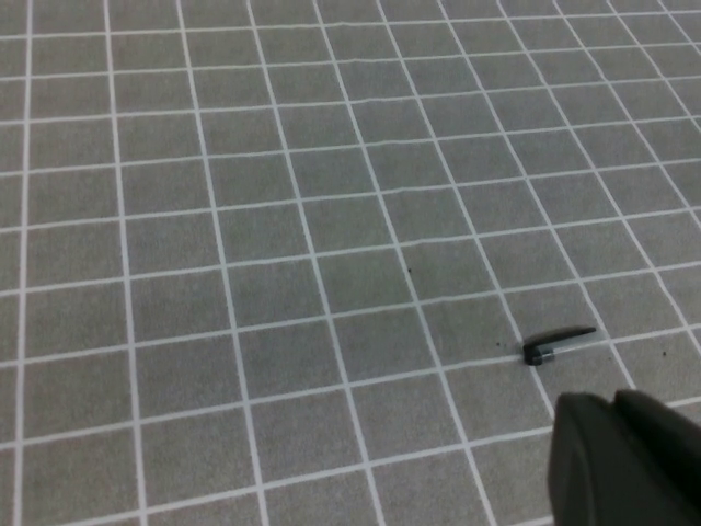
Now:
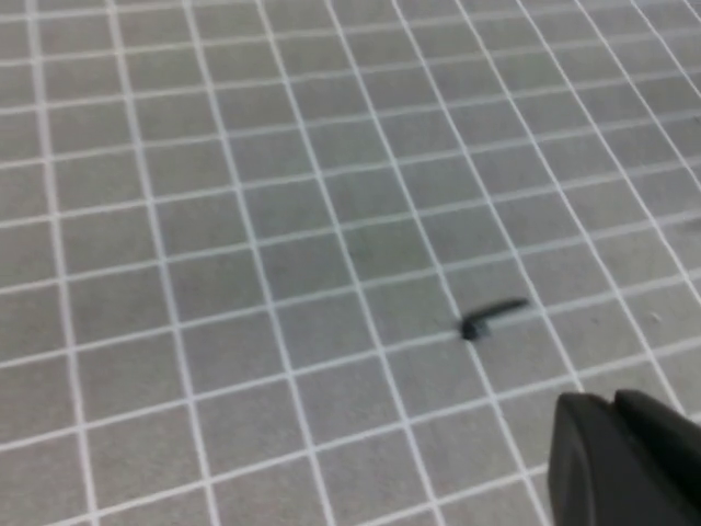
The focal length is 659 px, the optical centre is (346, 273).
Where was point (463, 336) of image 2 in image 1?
[527, 362]
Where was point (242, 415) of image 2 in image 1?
[297, 424]
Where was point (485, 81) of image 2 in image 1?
[546, 114]
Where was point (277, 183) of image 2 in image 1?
[338, 199]
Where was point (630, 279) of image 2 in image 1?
[698, 315]
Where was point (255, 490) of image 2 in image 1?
[308, 502]
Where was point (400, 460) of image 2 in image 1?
[460, 483]
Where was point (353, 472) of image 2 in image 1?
[410, 492]
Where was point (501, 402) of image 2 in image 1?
hidden
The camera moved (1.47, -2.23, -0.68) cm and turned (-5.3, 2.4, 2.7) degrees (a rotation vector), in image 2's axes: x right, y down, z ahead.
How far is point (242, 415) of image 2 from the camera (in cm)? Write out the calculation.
Same point in image 1: (297, 424)
Lens distortion: small
Corrected for the turn = (297, 424) rotated by (5.3, -2.4, -2.7) degrees = (276, 364)
Parallax in y = 364 − 415 = -51 px
Pixels from centre = 364 − 273 = 91 px
Depth = (focal length × move down − pixels from centre × move ahead) / parallax = (659 × (-2.23) − 91 × (-0.68)) / (-51) = (-1469.57 − (-61.88)) / (-51) = -1407.69 / (-51) = 27.6 cm
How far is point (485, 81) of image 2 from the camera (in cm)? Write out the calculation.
Same point in image 1: (546, 114)
Lens distortion: small
Corrected for the turn = (546, 114) rotated by (5.3, -2.4, -2.7) degrees = (512, 41)
Parallax in y = 41 − 81 = -40 px
Pixels from centre = 41 − 273 = -232 px
Depth = (focal length × move down − pixels from centre × move ahead) / parallax = (659 × (-2.23) − (-232) × (-0.68)) / (-40) = (-1469.57 − 157.76) / (-40) = -1627.33 / (-40) = 40.7 cm
